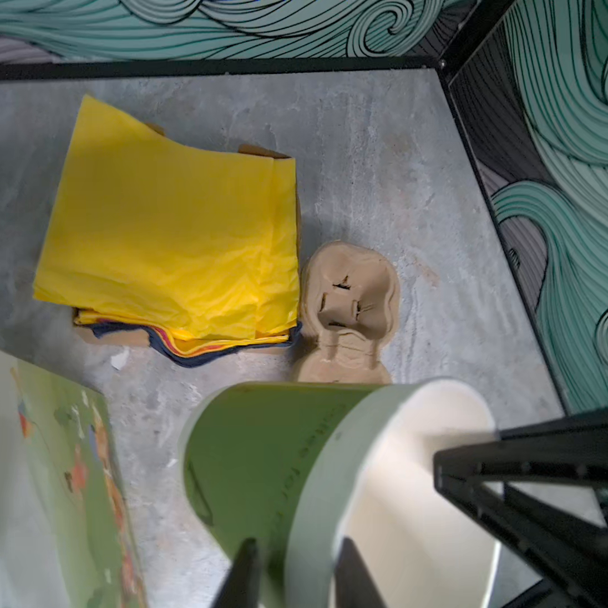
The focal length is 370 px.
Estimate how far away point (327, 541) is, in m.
0.08
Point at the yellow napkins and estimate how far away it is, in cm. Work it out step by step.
Pixel: (169, 232)
Edges: (151, 346), (210, 151)
Size in the image = √((210 − 151)² + (346 − 151)²) = 204 px
Actual size ≈ 21.2 cm
Depth = focal length × actual size ÷ size in the image = 370 × 21.2 ÷ 204 = 38.5 cm
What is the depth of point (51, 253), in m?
0.32
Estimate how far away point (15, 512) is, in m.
0.14
